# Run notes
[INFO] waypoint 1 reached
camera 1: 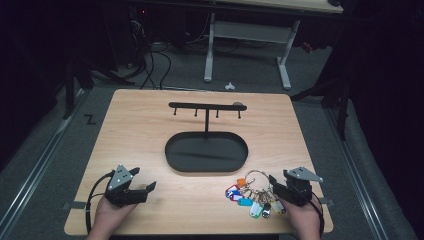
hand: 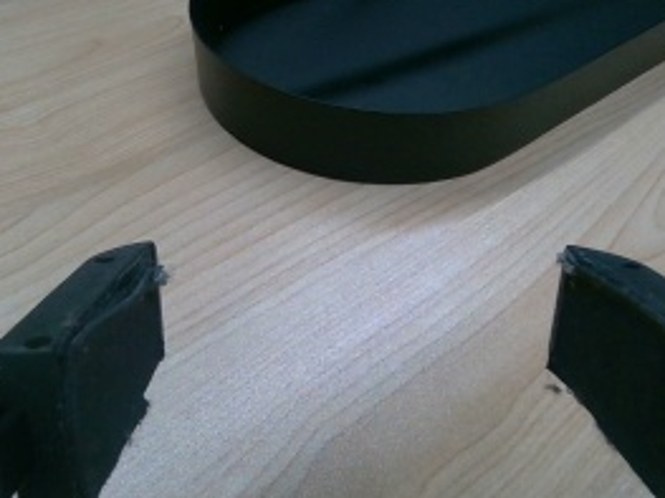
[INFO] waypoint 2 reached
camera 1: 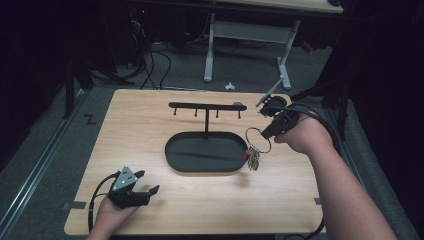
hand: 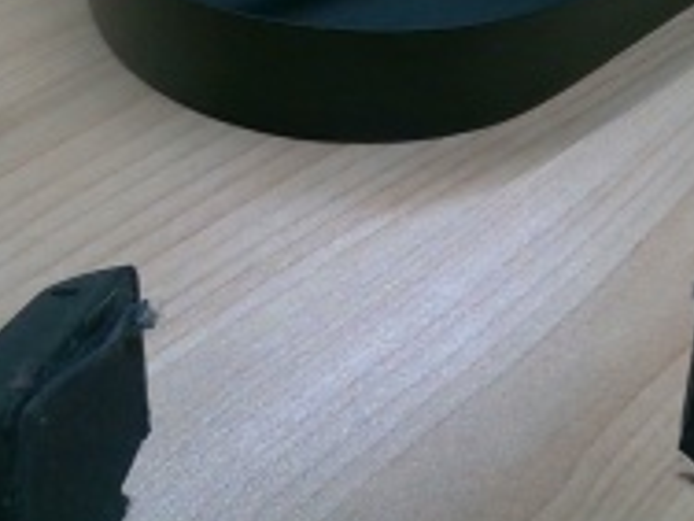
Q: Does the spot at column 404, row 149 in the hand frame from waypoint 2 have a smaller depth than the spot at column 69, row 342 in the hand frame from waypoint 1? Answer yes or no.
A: no
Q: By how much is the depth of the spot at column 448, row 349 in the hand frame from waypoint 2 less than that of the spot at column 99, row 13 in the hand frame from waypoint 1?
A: 113mm
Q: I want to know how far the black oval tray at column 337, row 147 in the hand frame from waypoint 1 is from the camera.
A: 188mm
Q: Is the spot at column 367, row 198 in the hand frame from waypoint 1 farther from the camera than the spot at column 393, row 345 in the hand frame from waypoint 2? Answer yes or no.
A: yes
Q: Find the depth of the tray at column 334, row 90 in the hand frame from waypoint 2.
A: 177mm
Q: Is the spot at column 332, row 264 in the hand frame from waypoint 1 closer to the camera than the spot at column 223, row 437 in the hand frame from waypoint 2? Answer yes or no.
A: no
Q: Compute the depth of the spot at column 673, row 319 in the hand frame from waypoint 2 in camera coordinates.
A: 158mm
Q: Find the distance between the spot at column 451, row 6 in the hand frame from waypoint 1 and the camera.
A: 287mm
